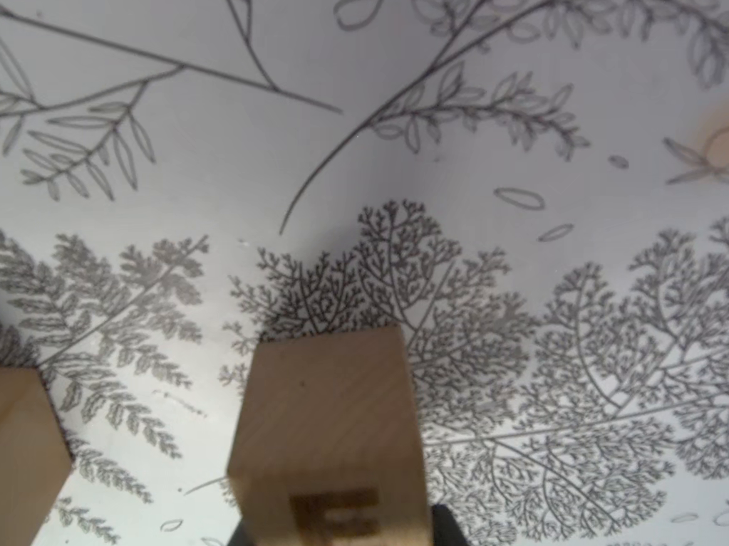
what depth is the spot at pixel column 703, row 221 at
A: 5.0 inches
B: 3.4 inches
Answer: B
If I'm looking through this camera, how far away is the spot at pixel column 331, row 93?
A: 1.6 inches
B: 5.1 inches
C: 9.0 inches
D: 2.9 inches
Answer: D
how far away is the spot at pixel column 626, row 156 from the spot at pixel column 710, row 4
A: 0.9 inches
B: 0.2 inches
C: 0.4 inches
D: 0.1 inches
Answer: A
Camera-to-spot at pixel column 710, row 4 range?
A: 1.6 inches
B: 0.9 inches
C: 2.7 inches
D: 0.5 inches
Answer: C
Give the depth of the spot at pixel column 112, row 33 relative to the camera.
A: 1.6 inches
B: 2.6 inches
Answer: B
Quick one: the spot at pixel column 126, row 428 nearer the lens than the spot at pixel column 626, row 156?
A: No
B: Yes
Answer: A
Using depth, how far is the spot at pixel column 42, row 184 from the spot at pixel column 331, row 93?
A: 1.0 inches
B: 2.0 inches
Answer: B
